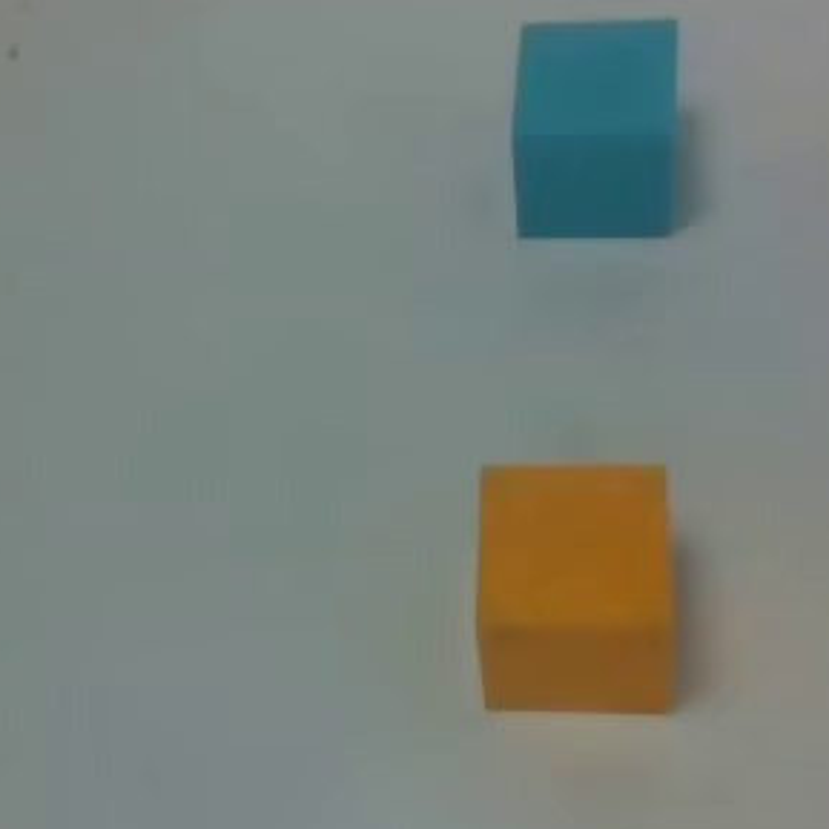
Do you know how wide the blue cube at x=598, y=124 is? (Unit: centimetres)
~4 cm
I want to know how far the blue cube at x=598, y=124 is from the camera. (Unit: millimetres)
~434 mm
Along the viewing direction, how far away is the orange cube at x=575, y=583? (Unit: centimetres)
~36 cm
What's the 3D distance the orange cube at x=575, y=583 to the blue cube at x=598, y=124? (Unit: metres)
~0.13 m
